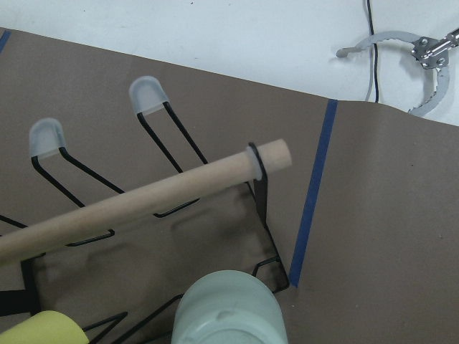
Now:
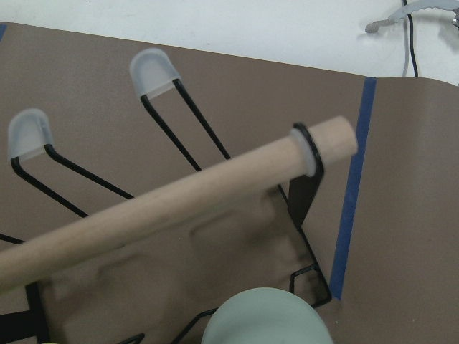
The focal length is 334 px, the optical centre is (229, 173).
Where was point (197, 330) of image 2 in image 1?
[173, 309]
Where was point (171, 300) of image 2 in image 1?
[152, 285]
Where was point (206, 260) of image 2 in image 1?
[184, 251]
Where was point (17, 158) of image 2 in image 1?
[36, 157]
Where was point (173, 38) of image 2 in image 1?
[164, 50]
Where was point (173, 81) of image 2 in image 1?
[163, 103]
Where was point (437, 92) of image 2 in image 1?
[387, 115]
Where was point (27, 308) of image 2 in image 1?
[23, 287]
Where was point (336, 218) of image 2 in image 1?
[296, 218]
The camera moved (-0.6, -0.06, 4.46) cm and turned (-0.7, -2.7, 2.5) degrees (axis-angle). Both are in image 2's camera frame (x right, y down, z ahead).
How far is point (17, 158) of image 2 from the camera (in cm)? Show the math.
Same point in image 1: (36, 157)
Lens distortion: small
Without the rotation = (36, 157) rotated by (0.7, 2.7, -2.5) degrees = (56, 161)
Disparity in x = 56 − 17 = 39 px
Pixels from centre = 56 − 229 = -173 px
Depth = (focal length × move right − pixels from centre × move ahead) ÷ disparity = (334 × (-0.6) − (-173) × 4.46) ÷ 39 = (-200.4 − (-771.58)) ÷ 39 = 571.18 ÷ 39 = 14.6 cm
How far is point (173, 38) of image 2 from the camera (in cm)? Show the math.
Same point in image 1: (164, 50)
Lens distortion: small
Without the rotation = (164, 50) rotated by (0.7, 2.7, -2.5) degrees = (175, 49)
Disparity in y = 49 − 38 = 11 px
Pixels from centre = 49 − 173 = -124 px
Depth = (focal length × move down − pixels from centre × move ahead) ÷ disparity = (334 × (-0.06) − (-124) × 4.46) ÷ 11 = (-20.04 − (-553.04)) ÷ 11 = 533 ÷ 11 = 48.5 cm
